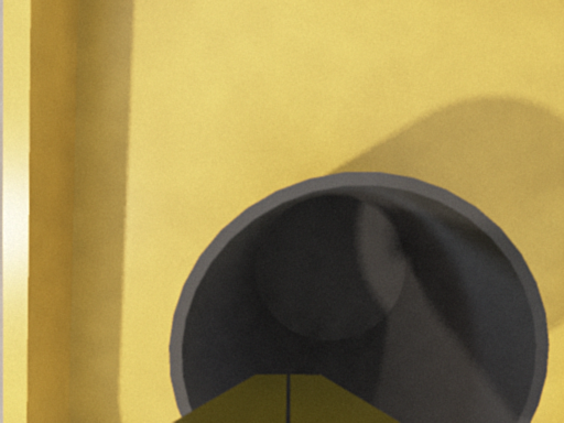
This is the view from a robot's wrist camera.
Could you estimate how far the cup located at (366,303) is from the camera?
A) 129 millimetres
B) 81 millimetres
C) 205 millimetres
C)
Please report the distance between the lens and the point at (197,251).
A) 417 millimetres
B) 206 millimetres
B)
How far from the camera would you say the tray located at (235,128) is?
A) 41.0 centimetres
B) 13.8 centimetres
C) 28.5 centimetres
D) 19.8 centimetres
D)
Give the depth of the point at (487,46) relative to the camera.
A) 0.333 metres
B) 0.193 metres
B)
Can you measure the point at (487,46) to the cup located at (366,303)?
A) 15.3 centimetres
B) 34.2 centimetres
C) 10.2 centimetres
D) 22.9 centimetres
C)
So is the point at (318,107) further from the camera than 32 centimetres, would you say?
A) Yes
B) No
B)
